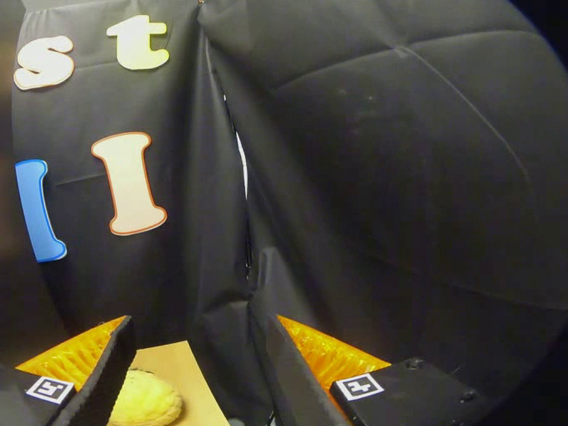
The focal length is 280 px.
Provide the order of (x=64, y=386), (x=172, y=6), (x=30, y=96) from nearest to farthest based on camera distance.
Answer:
1. (x=64, y=386)
2. (x=30, y=96)
3. (x=172, y=6)

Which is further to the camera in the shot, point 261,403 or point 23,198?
point 261,403

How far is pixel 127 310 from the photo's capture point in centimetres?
66.5

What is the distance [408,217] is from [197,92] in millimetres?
724

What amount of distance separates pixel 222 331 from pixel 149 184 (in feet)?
1.991

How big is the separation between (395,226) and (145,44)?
889mm

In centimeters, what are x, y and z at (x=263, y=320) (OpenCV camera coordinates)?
(-4.8, 39.9, 82.1)

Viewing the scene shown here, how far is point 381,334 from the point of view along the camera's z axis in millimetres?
508

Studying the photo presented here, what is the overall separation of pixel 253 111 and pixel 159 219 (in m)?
0.436

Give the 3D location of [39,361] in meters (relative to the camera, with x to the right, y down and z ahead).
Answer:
(-0.092, 0.074, 0.059)

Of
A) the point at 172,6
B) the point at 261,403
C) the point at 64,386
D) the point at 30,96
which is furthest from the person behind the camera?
the point at 261,403

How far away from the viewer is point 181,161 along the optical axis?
2.433 feet

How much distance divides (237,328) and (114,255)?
49.7 centimetres

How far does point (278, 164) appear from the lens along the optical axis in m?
0.674

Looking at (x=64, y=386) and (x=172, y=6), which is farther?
(x=172, y=6)

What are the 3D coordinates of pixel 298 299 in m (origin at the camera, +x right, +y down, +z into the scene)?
(0.056, 0.293, 0.786)

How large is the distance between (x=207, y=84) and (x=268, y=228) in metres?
0.560

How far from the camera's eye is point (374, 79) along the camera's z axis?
351 mm

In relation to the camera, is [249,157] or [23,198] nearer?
[23,198]

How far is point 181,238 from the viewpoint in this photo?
0.763 m

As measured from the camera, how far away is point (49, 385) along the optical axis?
0.045 meters

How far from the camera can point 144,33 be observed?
609mm

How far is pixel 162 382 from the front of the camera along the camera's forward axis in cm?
42.1
